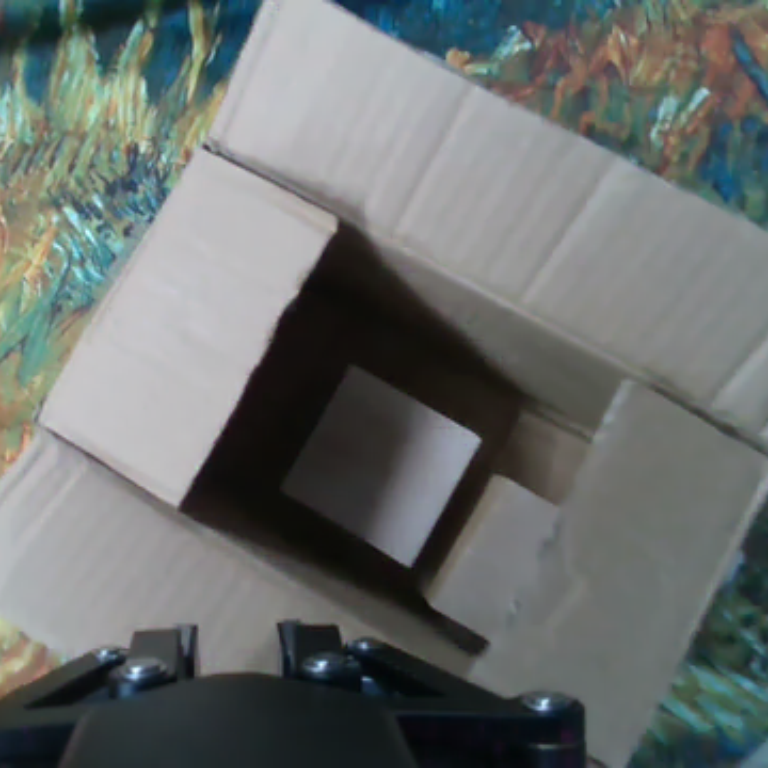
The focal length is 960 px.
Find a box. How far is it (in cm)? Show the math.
Pixel: (361, 214)
Edges: (126, 265), (703, 610)
Span in the image = √((703 - 126)² + (610 - 265)²) = 672 px
Real span ≈ 20.1 cm
Depth = focal length · real span / span in the image = 960 · 20.1 / 672 = 28.7 cm
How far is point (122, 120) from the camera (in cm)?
46.1
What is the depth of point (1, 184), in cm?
45.9
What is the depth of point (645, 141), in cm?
45.3
